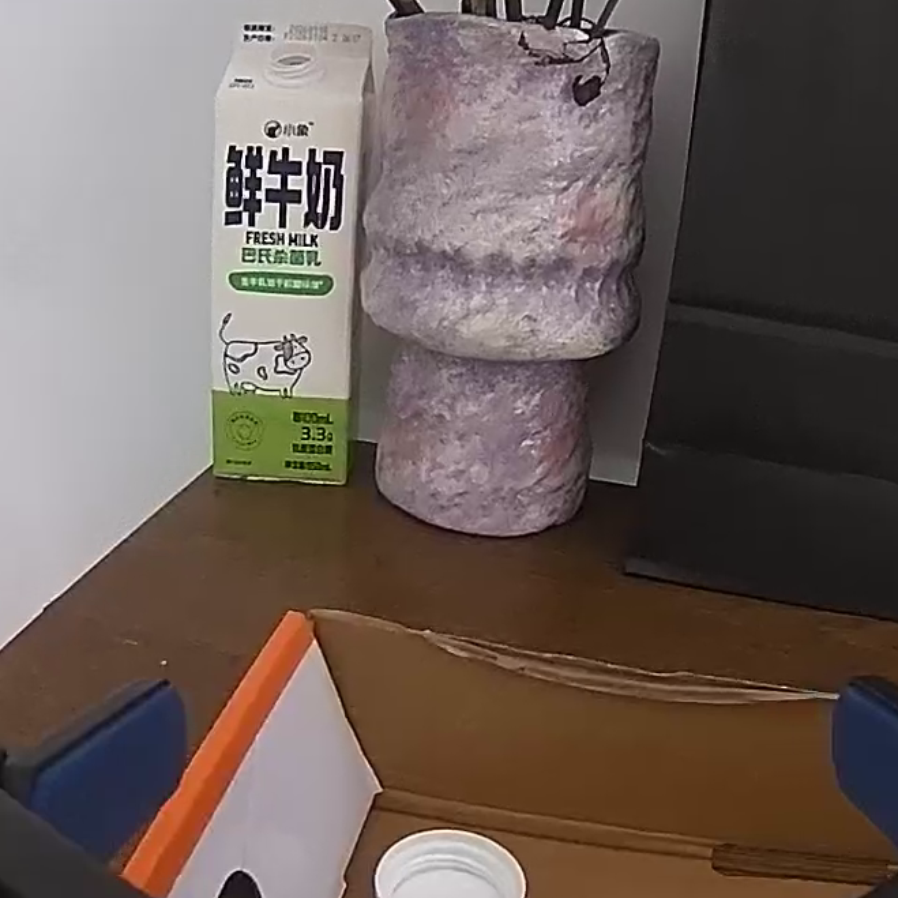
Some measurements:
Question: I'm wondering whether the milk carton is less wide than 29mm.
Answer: no

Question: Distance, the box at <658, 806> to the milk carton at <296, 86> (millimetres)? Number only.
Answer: 355

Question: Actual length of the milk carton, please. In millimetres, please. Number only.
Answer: 233

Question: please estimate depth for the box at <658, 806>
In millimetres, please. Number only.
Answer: 299

